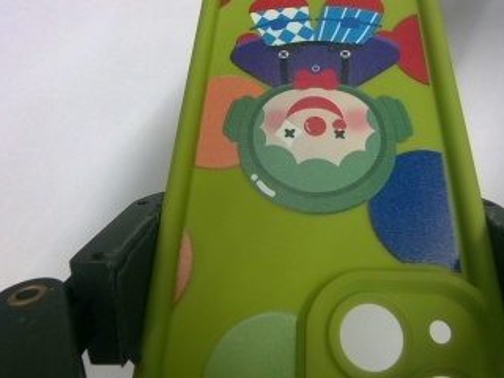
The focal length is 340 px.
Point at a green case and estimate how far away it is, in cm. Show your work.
Position in the image: (323, 279)
Endpoints: (167, 188), (476, 188)
Span in the image = 476 - 167 = 309 px
Actual span ≈ 6.8 cm
Distance = focal length * actual span / span in the image = 340 * 6.8 / 309 = 7.5 cm
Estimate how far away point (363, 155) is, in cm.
7.9
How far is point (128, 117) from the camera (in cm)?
19.4
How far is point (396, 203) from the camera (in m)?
0.075
